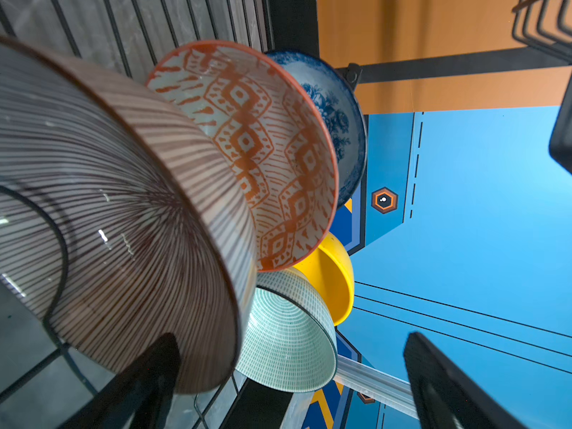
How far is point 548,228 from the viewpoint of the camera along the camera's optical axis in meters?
0.32

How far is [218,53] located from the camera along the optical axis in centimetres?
10.9

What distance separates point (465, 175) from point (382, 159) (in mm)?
118

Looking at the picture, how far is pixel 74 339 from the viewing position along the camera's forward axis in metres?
0.11

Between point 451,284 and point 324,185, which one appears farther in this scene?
point 451,284

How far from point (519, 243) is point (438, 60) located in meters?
0.33

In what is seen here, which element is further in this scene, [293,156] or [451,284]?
[451,284]

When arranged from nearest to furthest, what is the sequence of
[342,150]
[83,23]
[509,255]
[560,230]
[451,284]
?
[83,23] < [342,150] < [560,230] < [509,255] < [451,284]

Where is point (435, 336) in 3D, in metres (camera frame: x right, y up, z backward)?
(0.304, -0.231, -0.480)

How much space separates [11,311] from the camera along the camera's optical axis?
0.376 ft

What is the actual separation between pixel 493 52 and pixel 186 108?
0.668 feet

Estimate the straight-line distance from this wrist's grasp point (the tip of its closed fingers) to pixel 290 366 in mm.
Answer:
141

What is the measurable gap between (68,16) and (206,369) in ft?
0.53

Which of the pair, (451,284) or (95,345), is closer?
(95,345)

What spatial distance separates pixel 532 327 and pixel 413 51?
1.539 feet

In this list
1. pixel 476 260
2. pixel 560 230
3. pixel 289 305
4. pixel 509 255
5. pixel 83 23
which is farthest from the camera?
pixel 476 260

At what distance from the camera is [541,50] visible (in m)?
0.14

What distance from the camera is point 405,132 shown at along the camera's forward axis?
35.1 centimetres

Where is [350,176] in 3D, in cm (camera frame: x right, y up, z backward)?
(5.0, 2.8, -18.2)

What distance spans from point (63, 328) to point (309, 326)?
0.16 m

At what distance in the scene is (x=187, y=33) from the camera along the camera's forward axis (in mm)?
169

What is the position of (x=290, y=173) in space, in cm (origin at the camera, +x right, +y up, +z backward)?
(0.3, 2.7, -16.3)

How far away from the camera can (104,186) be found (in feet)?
0.38

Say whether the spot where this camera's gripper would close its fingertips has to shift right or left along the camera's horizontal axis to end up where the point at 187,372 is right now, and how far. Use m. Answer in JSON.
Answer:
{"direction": "left", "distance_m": 0.041}

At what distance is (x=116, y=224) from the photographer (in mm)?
123

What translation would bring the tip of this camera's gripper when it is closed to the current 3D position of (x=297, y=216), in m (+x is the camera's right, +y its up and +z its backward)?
(0.005, 0.047, -0.059)

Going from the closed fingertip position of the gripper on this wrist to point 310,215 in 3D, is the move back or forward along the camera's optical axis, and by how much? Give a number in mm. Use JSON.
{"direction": "forward", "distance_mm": 48}
